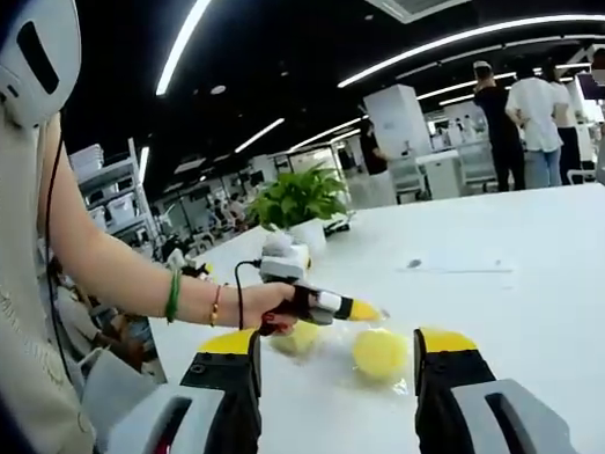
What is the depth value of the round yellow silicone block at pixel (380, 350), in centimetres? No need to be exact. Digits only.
30
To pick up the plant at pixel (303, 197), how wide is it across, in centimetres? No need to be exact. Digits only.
18
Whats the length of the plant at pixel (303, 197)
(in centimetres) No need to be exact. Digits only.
37
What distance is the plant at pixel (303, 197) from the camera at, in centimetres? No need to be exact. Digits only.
85
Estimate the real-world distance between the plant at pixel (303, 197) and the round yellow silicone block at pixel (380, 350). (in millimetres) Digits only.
634
